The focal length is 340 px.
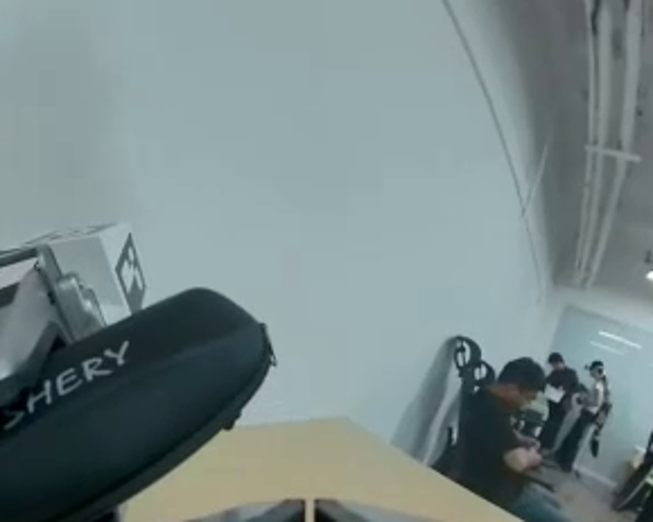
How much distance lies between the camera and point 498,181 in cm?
169.5

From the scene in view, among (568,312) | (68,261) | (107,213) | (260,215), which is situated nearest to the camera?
(68,261)

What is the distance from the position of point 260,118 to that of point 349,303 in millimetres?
546

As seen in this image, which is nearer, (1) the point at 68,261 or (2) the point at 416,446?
(1) the point at 68,261

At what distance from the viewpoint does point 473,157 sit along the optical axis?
55.25 inches

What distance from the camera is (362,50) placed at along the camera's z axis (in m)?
0.80

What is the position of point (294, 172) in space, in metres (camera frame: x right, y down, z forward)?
(-0.066, -0.189, 0.732)

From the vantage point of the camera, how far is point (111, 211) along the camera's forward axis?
0.47 m

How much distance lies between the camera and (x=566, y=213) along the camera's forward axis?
354.4 cm

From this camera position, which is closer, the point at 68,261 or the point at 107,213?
the point at 68,261

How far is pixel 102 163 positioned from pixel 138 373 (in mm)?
494

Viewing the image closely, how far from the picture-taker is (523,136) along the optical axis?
1.89 m

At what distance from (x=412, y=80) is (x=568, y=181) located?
10.541 ft

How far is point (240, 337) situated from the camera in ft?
0.35

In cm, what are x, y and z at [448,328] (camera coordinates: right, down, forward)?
(60.2, 31.9, 160.7)

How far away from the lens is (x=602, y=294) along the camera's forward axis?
4.40m

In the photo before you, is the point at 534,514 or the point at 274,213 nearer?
the point at 274,213

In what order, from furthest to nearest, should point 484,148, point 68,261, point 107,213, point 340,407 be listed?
point 484,148 > point 340,407 > point 107,213 > point 68,261

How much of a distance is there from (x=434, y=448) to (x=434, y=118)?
2018mm

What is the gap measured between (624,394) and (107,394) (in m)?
5.73

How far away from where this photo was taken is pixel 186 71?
0.52m

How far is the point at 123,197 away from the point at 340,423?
854mm

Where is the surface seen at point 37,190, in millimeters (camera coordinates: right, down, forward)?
(-393, -114, 389)
